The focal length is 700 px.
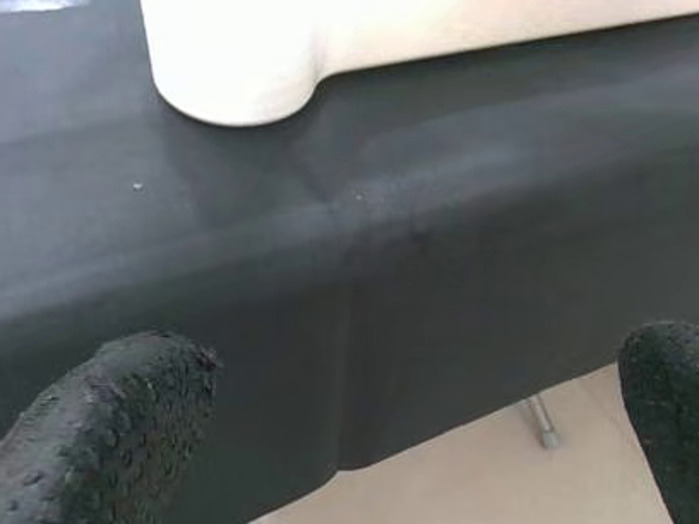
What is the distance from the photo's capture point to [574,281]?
275 millimetres

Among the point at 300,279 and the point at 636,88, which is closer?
the point at 300,279

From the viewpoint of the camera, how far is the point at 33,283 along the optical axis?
187 millimetres

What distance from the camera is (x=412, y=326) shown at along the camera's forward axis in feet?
0.81

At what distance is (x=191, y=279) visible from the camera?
0.20 m

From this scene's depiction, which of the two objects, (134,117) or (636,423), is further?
(134,117)

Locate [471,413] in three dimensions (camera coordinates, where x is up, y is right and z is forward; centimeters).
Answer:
(-6.8, 5.5, 30.7)

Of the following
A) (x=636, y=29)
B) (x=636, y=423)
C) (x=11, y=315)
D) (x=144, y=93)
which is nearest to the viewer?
(x=636, y=423)

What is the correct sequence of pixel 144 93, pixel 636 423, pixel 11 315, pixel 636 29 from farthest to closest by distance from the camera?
pixel 636 29
pixel 144 93
pixel 11 315
pixel 636 423

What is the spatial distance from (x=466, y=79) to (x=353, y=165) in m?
0.07

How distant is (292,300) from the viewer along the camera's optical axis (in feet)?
0.70

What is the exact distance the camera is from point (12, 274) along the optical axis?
0.19 m

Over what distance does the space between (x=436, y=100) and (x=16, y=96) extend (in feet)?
0.46

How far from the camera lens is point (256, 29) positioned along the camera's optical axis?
0.22 meters

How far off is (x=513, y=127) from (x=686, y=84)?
8.9 centimetres

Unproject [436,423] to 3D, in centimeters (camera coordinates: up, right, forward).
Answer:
(-7.1, 3.8, 29.9)

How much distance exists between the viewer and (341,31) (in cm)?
24.1

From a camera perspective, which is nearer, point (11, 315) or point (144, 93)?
point (11, 315)

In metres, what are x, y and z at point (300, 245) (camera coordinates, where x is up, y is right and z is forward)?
(0.004, -0.014, 0.209)

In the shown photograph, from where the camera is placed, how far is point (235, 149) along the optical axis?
8.82 inches

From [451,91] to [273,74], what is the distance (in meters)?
0.07

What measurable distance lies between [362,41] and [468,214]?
0.07 meters

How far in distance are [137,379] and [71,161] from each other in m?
0.15
